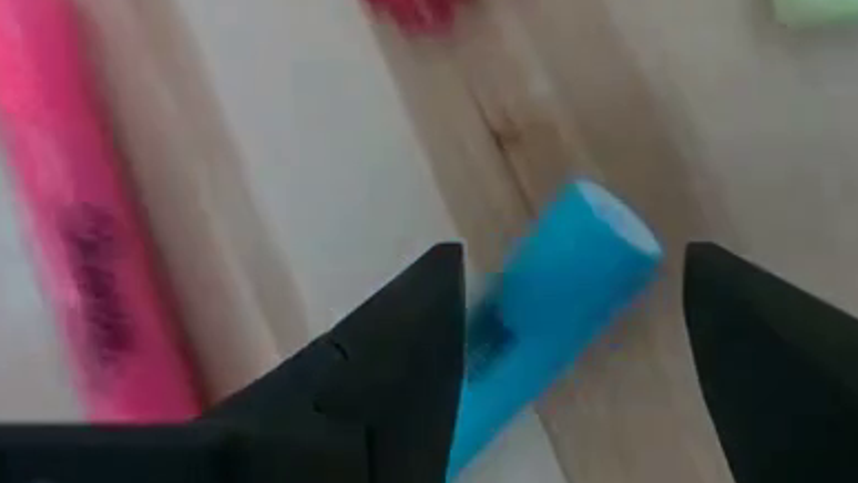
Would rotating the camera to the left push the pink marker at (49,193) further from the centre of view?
No.
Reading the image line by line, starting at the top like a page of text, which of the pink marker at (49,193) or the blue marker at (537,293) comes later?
The blue marker.
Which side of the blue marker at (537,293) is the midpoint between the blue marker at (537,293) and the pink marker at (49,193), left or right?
Left.
